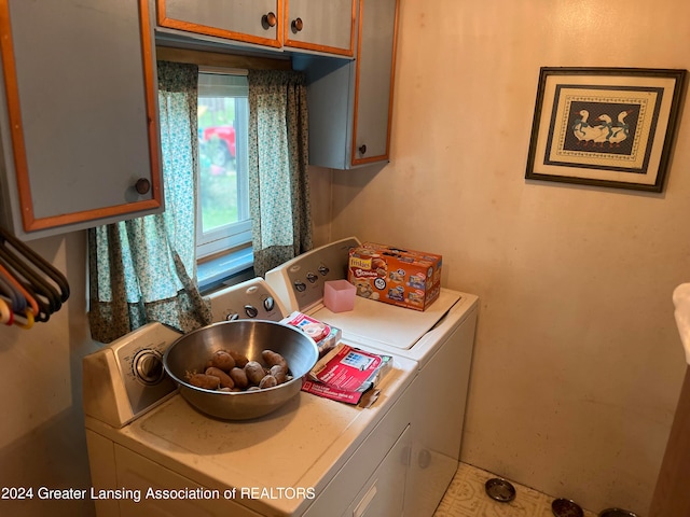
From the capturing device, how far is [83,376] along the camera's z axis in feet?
4.23

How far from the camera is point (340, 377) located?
4.77 feet

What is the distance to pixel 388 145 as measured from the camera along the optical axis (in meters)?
2.18

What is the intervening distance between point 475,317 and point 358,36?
1.17 m

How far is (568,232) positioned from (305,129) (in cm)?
104

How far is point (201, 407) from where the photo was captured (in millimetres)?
1261

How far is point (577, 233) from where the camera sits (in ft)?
6.31

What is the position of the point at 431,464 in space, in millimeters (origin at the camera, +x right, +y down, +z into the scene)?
(323, 768, 1961)

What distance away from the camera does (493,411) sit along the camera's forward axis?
228 cm

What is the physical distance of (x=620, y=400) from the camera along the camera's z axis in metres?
2.01

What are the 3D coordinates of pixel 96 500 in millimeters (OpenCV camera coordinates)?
(-648, 631, 1374)

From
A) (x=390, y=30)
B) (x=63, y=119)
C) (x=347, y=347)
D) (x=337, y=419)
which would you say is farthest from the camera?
(x=390, y=30)

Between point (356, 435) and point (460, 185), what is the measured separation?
1176 millimetres

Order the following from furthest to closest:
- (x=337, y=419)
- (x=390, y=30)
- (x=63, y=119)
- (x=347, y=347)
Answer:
(x=390, y=30)
(x=347, y=347)
(x=337, y=419)
(x=63, y=119)

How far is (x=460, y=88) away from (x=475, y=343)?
1.04 m

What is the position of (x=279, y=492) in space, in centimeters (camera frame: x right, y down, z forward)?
(-13, 48, 107)

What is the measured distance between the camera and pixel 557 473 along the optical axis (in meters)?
2.21

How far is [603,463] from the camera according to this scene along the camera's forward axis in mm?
2105

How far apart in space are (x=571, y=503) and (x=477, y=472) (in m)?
0.40

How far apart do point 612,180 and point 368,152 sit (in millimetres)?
872

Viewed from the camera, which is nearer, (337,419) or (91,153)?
(91,153)

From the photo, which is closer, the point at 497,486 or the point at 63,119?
the point at 63,119
